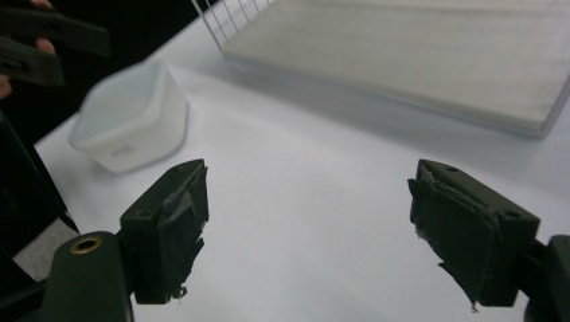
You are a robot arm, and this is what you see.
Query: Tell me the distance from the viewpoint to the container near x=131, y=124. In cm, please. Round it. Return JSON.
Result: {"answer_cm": 29}
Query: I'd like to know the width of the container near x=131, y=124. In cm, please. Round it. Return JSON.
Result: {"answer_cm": 13}
